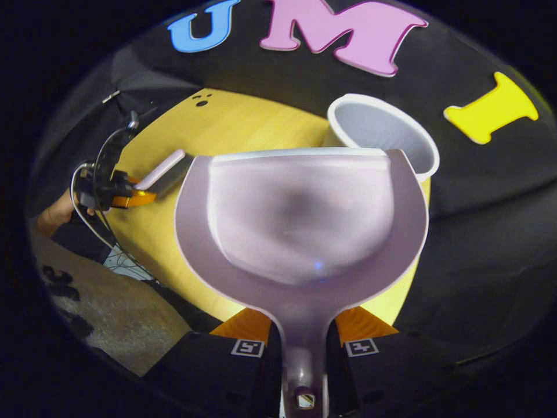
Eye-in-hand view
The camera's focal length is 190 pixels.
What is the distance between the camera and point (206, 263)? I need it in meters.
0.131 m.
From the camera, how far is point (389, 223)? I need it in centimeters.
14.2 cm.
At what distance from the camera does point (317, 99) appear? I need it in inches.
18.9 in.
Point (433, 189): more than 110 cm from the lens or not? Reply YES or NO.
NO.
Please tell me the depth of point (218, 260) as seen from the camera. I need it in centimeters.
14.6 cm.
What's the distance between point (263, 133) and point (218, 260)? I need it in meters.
0.503 m.
